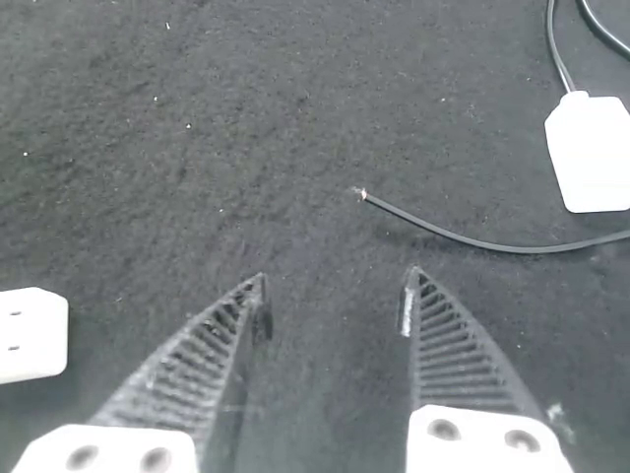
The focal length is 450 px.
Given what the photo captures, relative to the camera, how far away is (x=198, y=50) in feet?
0.732

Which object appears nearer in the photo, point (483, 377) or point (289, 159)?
point (483, 377)

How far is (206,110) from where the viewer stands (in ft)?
0.689

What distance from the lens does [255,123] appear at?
0.208m

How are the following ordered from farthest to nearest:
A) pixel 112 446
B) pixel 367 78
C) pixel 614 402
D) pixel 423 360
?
pixel 367 78 > pixel 614 402 > pixel 423 360 > pixel 112 446

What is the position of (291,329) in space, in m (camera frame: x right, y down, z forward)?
(-0.007, 0.039, 0.174)

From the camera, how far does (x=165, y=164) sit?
0.199 meters

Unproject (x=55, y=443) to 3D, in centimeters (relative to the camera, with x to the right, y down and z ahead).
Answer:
(-4.2, 3.5, 7.3)

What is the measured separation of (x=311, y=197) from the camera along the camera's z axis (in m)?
0.195

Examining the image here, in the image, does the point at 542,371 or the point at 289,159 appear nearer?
the point at 542,371

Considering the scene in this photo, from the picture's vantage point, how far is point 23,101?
0.689 ft

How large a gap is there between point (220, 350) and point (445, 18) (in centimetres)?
21.2

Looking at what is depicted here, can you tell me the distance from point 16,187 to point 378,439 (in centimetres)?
18.1

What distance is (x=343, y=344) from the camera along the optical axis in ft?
0.565

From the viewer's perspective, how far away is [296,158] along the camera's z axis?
0.662ft

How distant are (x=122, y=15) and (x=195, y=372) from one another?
0.208 metres

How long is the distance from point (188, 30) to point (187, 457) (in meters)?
0.212

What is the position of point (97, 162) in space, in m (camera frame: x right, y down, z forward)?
(-0.094, -0.030, 0.199)

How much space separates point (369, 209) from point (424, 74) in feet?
0.258

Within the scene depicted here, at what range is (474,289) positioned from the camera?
182mm

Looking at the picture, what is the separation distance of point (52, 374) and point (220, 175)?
0.099 m

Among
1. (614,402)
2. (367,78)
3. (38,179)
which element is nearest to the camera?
(614,402)
